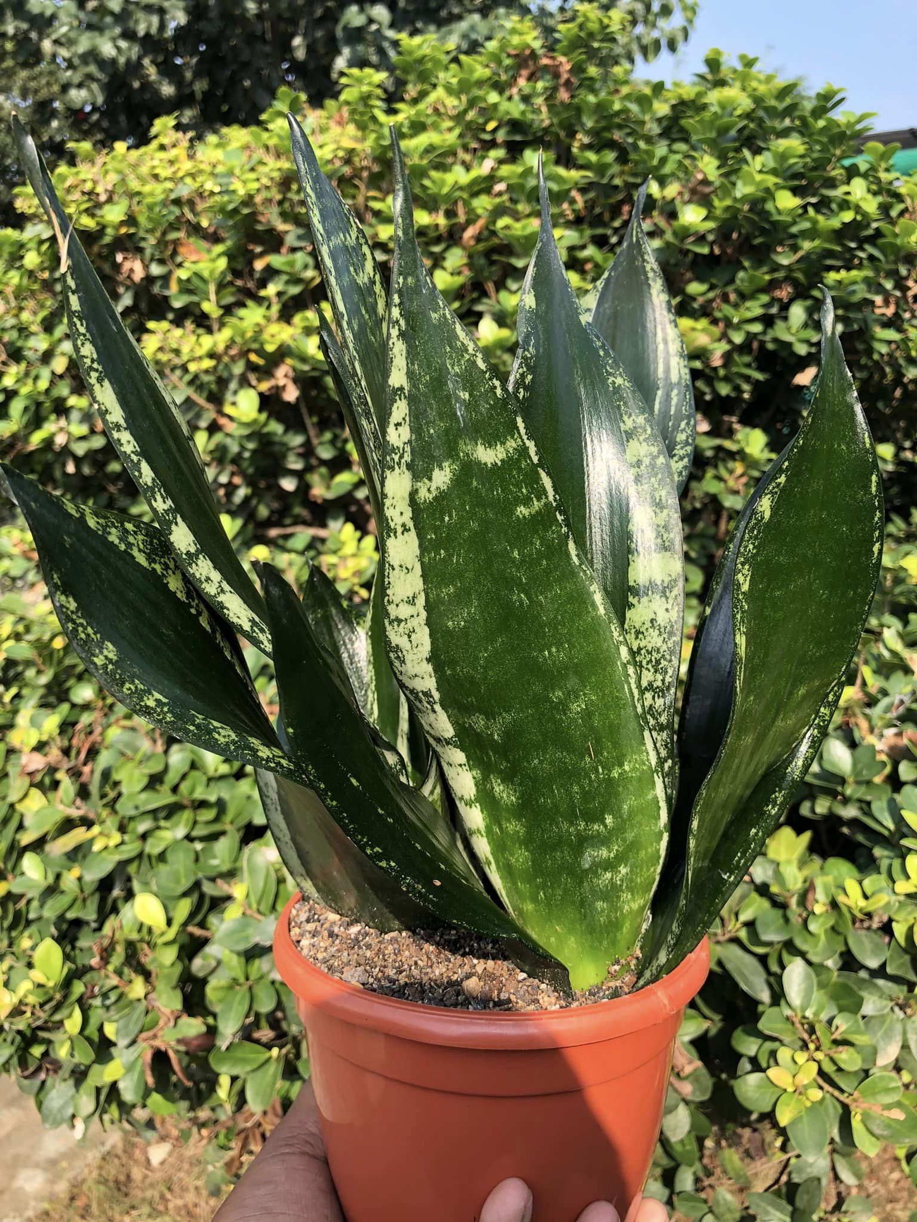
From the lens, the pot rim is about 310 mm away.
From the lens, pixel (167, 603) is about 319 mm away.
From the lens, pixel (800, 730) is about 311 mm away.
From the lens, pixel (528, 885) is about 313 mm away.
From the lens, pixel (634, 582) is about 337 mm away.
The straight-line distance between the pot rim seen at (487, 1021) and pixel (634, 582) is 148 mm.
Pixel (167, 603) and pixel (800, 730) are 203 mm apart.
